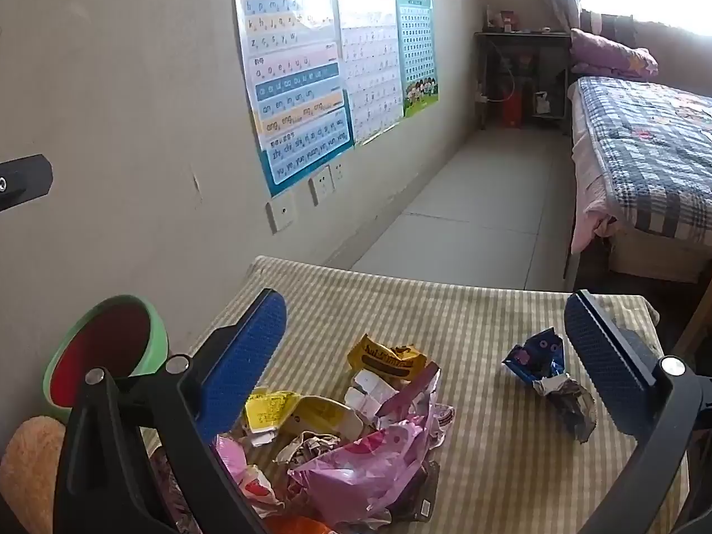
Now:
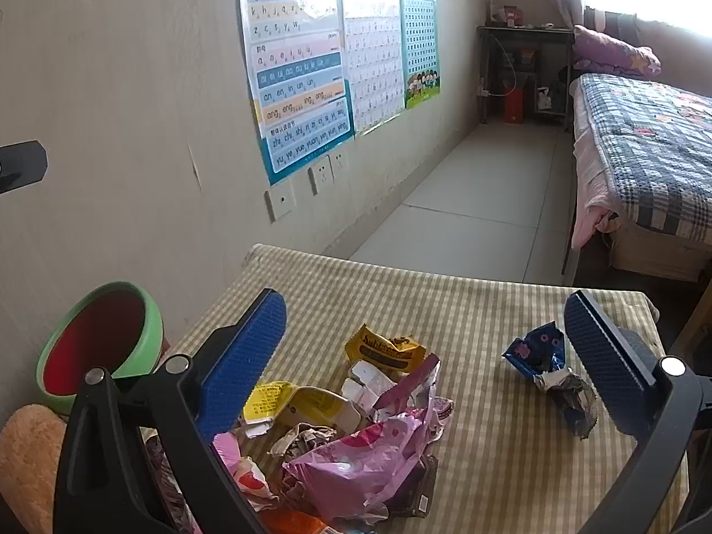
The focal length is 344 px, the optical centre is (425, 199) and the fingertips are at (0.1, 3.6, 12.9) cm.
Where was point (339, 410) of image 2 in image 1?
[342, 418]
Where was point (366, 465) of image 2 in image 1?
[369, 471]
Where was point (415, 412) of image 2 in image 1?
[416, 419]
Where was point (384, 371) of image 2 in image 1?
[386, 380]
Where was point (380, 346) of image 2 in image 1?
[382, 355]
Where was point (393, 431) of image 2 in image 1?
[395, 437]
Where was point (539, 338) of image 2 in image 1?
[539, 345]
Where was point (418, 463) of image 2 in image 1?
[419, 469]
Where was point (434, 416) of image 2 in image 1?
[435, 423]
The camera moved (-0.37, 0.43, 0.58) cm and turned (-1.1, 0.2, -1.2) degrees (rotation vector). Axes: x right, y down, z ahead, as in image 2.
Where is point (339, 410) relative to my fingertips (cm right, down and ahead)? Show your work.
In image 1: (342, 418)
Lens distortion: too large to triangulate
Depth by eye ≈ 23.4 cm
Right of the camera ≈ -7.0 cm
Down from the camera ≈ 17.1 cm
From the fingertips = (right, down, depth) - fingertips = (-7.0, 17.1, 23.4) - (0.1, 3.6, 12.9) = (-7.1, 13.5, 10.5) cm
Is that point where the fingertips would close? no
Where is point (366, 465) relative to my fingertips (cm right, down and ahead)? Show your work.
In image 1: (369, 471)
Lens distortion: too large to triangulate
Depth by eye ≈ 16.0 cm
Right of the camera ≈ -3.6 cm
Down from the camera ≈ 16.2 cm
From the fingertips = (right, down, depth) - fingertips = (-3.6, 16.2, 16.0) - (0.1, 3.6, 12.9) = (-3.7, 12.6, 3.1) cm
Is that point where the fingertips would close? no
